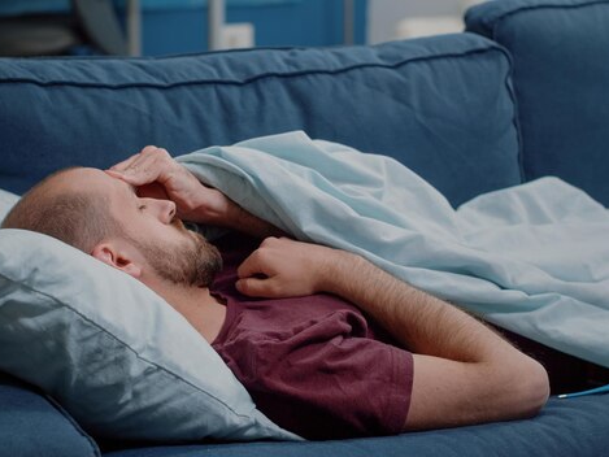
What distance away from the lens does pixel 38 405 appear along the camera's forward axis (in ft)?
4.00

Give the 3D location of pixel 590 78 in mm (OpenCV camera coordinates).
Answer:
(506, -266, 2160)

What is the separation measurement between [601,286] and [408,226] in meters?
0.29

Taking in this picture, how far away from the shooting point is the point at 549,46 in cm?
215

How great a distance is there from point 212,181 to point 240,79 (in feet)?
0.85

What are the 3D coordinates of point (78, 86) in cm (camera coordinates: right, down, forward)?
(-33, -21, 177)

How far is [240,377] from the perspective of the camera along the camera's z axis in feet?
4.54

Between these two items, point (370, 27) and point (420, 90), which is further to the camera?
point (370, 27)

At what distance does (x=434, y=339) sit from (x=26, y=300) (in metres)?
0.52

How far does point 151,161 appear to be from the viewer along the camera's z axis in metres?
1.64

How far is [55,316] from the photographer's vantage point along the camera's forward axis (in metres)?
1.25

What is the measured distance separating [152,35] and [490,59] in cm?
248

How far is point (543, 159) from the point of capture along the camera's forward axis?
213cm

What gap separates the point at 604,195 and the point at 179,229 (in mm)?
911

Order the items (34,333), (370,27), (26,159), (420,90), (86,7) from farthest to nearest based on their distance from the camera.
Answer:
1. (370,27)
2. (86,7)
3. (420,90)
4. (26,159)
5. (34,333)

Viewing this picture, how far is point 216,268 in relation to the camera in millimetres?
1564

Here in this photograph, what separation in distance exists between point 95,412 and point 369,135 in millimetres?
787

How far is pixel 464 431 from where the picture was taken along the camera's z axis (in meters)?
1.41

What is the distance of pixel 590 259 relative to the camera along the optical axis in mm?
1810

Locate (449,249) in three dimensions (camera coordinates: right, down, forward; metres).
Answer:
(0.20, 0.03, 1.68)

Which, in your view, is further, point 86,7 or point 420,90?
point 86,7

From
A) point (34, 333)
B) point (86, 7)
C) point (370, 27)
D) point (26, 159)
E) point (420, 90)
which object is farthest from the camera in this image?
point (370, 27)

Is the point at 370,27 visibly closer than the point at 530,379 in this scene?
No
